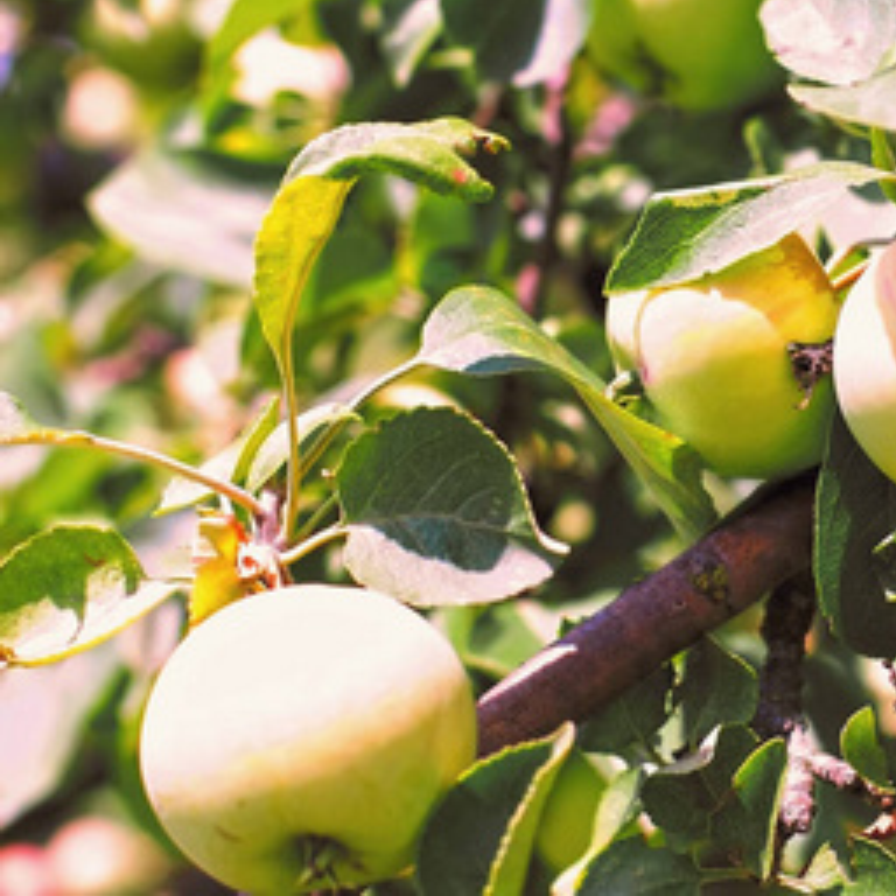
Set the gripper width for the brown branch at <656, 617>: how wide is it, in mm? 17 mm
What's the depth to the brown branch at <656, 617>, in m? 0.521 m
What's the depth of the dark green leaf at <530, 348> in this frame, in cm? 49.4 cm
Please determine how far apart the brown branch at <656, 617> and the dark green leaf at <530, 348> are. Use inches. 2.6 in
